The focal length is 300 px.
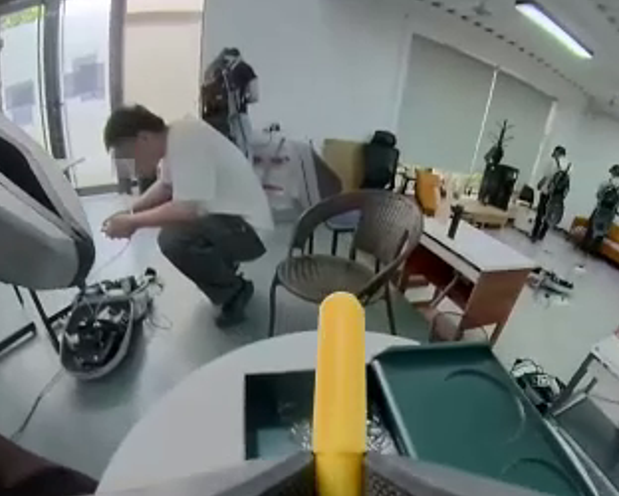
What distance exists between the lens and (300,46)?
3.25 metres

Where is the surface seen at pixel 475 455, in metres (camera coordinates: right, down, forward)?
(0.125, 0.154, 0.170)

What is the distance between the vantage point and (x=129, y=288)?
1.56 metres

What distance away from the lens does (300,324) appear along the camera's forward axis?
1617mm

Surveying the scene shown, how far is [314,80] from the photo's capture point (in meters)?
3.45

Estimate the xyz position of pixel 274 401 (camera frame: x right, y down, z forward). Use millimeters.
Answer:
(-37, 147, 265)

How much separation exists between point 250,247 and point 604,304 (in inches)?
155.27

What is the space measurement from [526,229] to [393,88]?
329.7 cm

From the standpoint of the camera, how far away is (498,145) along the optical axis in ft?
14.14

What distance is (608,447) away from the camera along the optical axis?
635 millimetres

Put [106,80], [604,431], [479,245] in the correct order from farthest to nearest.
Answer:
[106,80], [479,245], [604,431]

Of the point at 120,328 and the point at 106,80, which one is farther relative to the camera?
the point at 106,80

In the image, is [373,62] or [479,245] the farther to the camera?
[373,62]

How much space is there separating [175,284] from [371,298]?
52.63 inches

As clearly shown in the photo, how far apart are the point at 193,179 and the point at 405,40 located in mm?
3745

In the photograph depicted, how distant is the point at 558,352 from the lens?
71.04 inches

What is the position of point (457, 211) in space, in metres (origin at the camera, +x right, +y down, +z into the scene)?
(0.718, -0.201, 1.378)

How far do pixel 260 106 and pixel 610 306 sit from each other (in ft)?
15.56

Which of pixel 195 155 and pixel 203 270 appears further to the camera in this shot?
pixel 203 270

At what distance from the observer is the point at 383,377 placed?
243mm

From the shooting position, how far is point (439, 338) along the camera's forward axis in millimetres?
1122

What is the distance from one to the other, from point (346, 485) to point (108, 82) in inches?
175.56

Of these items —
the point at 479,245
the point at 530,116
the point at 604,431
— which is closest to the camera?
the point at 604,431
